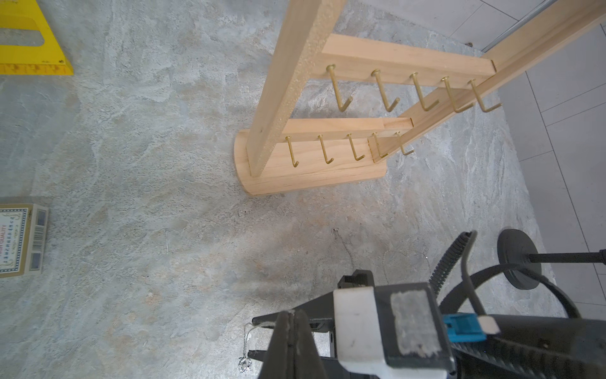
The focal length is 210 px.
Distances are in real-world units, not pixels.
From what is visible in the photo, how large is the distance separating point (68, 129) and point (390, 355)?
13.25 inches

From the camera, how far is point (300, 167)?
0.957ft

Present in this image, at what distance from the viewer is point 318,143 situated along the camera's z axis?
30.6 centimetres

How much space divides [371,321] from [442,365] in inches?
1.12

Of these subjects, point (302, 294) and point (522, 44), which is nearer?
point (522, 44)

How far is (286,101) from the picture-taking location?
0.147m

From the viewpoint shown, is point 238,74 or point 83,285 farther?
point 238,74

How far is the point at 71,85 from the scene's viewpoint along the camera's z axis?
23.3 cm

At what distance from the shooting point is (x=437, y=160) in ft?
1.368

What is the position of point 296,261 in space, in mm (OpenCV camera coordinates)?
(2, 76, 275)

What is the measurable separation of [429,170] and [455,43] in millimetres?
374

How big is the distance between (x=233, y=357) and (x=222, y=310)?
0.047 m

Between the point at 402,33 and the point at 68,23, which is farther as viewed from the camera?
the point at 402,33

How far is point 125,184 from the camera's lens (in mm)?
231

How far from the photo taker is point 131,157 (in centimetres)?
23.9

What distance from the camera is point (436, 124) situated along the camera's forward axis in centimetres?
25.1

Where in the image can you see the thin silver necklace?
(244, 363)

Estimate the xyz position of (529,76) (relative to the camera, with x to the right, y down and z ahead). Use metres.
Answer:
(0.594, -0.289, 0.536)
